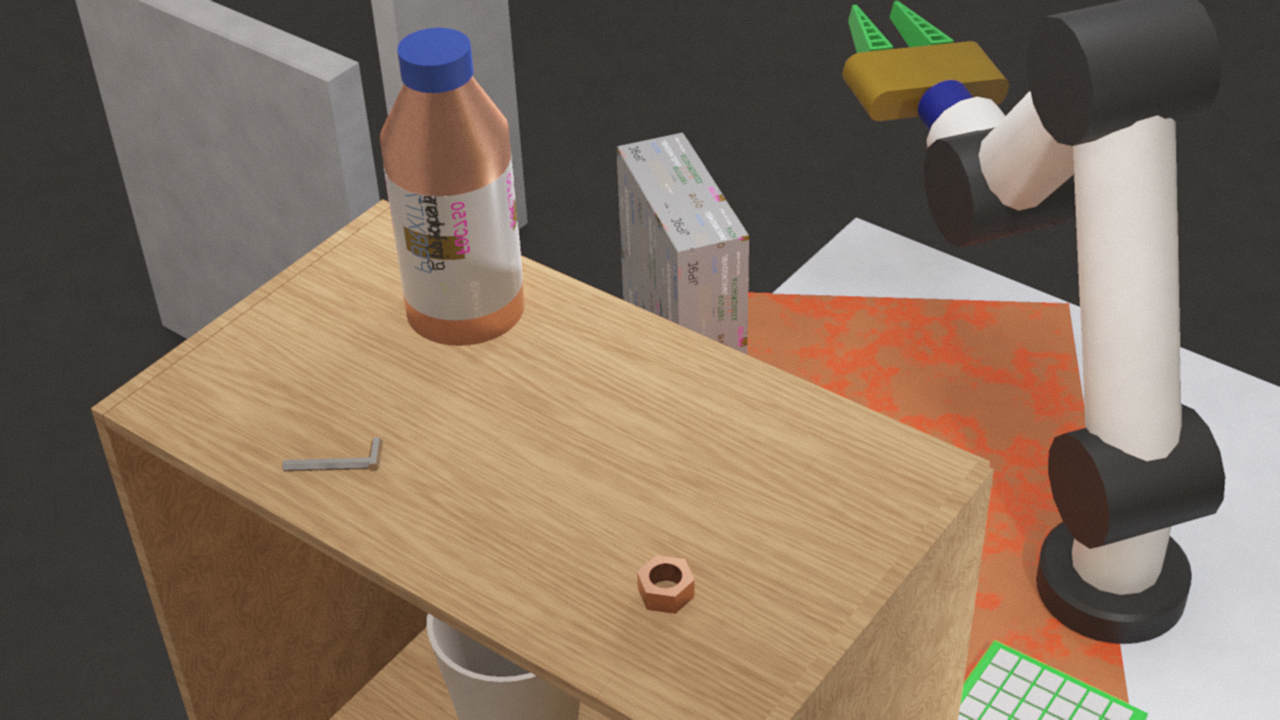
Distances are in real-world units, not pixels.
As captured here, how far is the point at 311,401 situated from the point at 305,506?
2.53 inches

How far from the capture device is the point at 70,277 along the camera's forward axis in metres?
3.18

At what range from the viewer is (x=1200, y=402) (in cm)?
162.5

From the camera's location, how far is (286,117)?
246.4 centimetres

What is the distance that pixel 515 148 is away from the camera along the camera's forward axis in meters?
3.14

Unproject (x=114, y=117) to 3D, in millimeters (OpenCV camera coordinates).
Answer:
(-827, -382, 2768)

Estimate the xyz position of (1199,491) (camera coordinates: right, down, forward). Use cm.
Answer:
(42.4, 10.0, 133.4)

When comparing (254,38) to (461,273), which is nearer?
(461,273)

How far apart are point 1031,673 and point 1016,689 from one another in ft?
0.07

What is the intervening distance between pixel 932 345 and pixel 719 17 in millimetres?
2240

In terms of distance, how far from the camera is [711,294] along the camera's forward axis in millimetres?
1519

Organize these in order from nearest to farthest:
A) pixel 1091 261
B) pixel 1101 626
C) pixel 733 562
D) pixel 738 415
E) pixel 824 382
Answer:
pixel 733 562, pixel 738 415, pixel 1091 261, pixel 1101 626, pixel 824 382

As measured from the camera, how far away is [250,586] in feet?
2.93

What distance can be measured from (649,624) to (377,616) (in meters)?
0.38

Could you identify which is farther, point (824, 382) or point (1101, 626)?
point (824, 382)

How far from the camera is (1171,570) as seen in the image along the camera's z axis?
56.04 inches

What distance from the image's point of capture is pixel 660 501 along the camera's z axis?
2.334 ft

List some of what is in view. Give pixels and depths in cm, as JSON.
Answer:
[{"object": "nut", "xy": [665, 595], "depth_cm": 66.0}, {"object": "bottle", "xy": [451, 195], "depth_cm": 73.5}]
